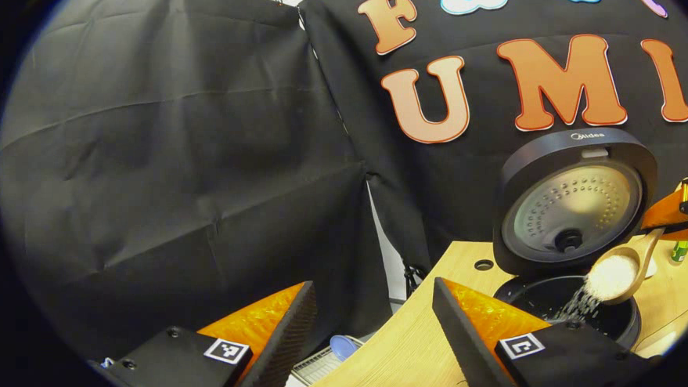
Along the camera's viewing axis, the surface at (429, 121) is 81.4 centimeters out.
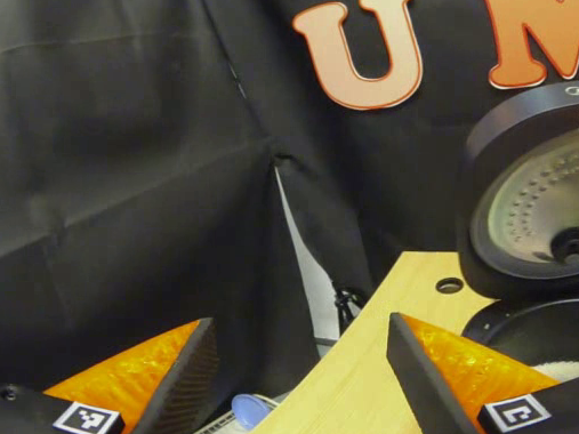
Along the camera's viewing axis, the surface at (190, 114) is 84.3 centimeters out.
